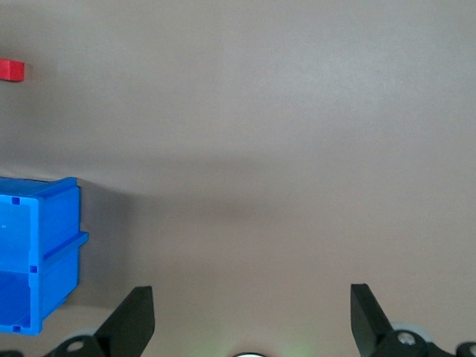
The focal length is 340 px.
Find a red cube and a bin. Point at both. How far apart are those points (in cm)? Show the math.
Red cube: at (9, 69), depth ≈ 60.9 cm
Bin: at (39, 254), depth ≈ 54.5 cm
Difference in the image plane ≈ 33.7 cm
Depth difference = 60.9 - 54.5 = 6.4 cm
Distance = sqrt(difference in the image plane^2 + depth difference^2) = sqrt(33.7^2 + 6.4^2) = 34.3 cm
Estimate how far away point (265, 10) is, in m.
0.61
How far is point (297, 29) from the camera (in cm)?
61.2
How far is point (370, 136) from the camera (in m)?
0.64
